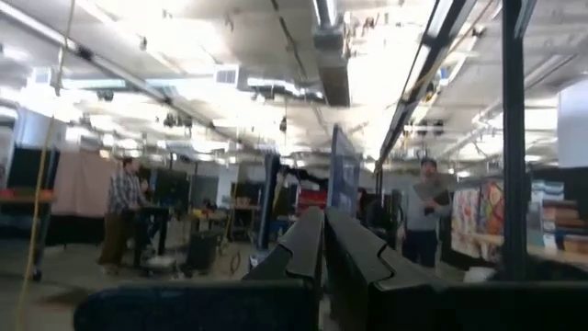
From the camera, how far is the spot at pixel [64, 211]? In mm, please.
4328 mm.
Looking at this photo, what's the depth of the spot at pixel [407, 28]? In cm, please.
294.7 cm.
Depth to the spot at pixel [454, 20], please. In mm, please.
2157 mm.
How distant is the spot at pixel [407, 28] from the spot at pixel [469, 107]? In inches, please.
88.2 in.
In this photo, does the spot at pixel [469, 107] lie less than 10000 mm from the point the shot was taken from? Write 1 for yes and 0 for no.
1
